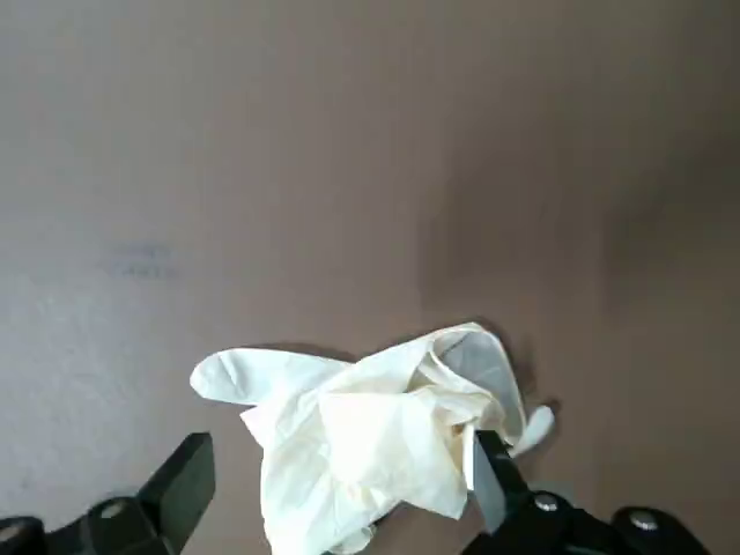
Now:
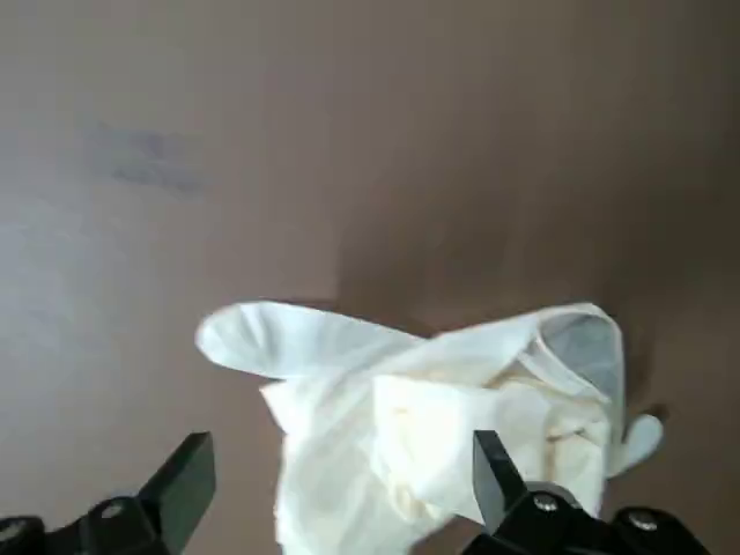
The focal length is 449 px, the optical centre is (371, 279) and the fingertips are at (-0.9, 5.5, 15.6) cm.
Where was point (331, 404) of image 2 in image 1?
[288, 420]
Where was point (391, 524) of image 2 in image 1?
[347, 512]
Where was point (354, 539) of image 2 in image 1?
[320, 526]
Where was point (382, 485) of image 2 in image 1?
[339, 481]
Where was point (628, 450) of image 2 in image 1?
[527, 434]
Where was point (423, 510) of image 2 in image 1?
[371, 499]
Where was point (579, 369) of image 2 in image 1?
[472, 373]
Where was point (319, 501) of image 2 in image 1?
[290, 497]
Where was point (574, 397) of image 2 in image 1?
[465, 393]
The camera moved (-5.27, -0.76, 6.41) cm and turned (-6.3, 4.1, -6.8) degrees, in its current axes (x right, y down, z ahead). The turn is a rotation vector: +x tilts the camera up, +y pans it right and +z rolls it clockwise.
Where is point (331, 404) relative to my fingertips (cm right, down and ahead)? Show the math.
Same point in image 1: (288, 420)
Lens distortion: small
Without the rotation = (288, 420) rotated by (6.3, -4.1, 6.8) degrees = (244, 357)
Parallax in x = 244 - 331 = -87 px
Pixels from centre = 244 - 371 = -127 px
Depth = (focal length × move right - pixels from centre × move ahead) / parallax = (449 × (-5.27) - (-127) × 6.41) / (-87) = (-2366.23 - (-814.07)) / (-87) = -1552.16 / (-87) = 17.8 cm
Right of the camera = (x - centre x) × depth / focal length = (331 - 371) × 17.8 / 449 = -1.6 cm
Down from the camera = (y - centre y) × depth / focal length = (404 - 279) × 17.8 / 449 = 5.0 cm
Offset = (right, down, depth) - fingertips = (-1.6, 5.0, 17.8) - (-0.9, 5.5, 15.6) = (-0.7, -0.5, 2.2) cm
Would closing now pinch that exact spot? no
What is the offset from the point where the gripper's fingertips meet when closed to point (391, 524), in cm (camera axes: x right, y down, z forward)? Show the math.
Same point in image 1: (347, 512)
Lens distortion: small
Without the rotation = (347, 512) rotated by (6.3, -4.1, 6.8) degrees = (293, 448)
Parallax in x = 293 - 391 = -98 px
Pixels from centre = 293 - 371 = -78 px
Depth = (focal length × move right - pixels from centre × move ahead) / parallax = (449 × (-5.27) - (-78) × 6.41) / (-98) = (-2366.23 - (-499.98)) / (-98) = -1866.25 / (-98) = 19.0 cm
Right of the camera = (x - centre x) × depth / focal length = (391 - 371) × 19.0 / 449 = 0.8 cm
Down from the camera = (y - centre y) × depth / focal length = (524 - 279) × 19.0 / 449 = 10.4 cm
Offset = (right, down, depth) - fingertips = (0.8, 10.4, 19.0) - (-0.9, 5.5, 15.6) = (1.7, 4.9, 3.4) cm
Would closing now pinch that exact spot? no
